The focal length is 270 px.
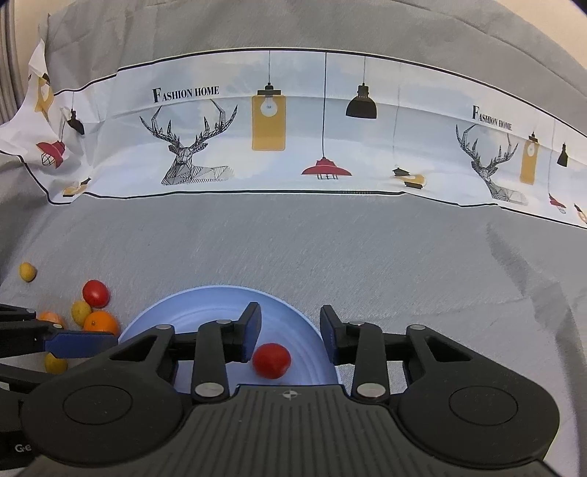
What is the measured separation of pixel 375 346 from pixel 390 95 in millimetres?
496

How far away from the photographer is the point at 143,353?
3.01 inches

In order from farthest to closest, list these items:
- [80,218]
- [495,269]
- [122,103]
[122,103] → [80,218] → [495,269]

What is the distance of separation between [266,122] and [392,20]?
12.48 inches

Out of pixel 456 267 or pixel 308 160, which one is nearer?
pixel 456 267

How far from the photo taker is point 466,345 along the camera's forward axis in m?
0.237

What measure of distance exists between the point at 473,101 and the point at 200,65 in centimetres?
54.0

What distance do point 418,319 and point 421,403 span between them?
0.800 ft

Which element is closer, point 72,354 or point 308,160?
point 72,354

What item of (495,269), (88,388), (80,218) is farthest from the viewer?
(80,218)

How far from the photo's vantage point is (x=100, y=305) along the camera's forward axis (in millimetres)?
250

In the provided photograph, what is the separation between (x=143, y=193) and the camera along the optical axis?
0.402m

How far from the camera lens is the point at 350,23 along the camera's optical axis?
1.186 ft

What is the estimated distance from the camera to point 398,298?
28.3cm

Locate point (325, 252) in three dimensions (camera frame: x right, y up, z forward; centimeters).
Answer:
(4.2, -0.9, 32.6)

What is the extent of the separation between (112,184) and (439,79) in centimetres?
64.1

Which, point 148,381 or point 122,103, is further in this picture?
point 122,103

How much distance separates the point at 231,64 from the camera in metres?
0.407

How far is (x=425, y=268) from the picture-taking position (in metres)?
0.311

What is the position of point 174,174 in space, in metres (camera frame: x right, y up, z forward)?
(-0.203, 0.124, 0.444)

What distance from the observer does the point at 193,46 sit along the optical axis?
0.377m

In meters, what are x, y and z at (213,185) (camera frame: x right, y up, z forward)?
(-0.120, 0.093, 0.415)

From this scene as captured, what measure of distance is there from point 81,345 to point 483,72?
726 millimetres
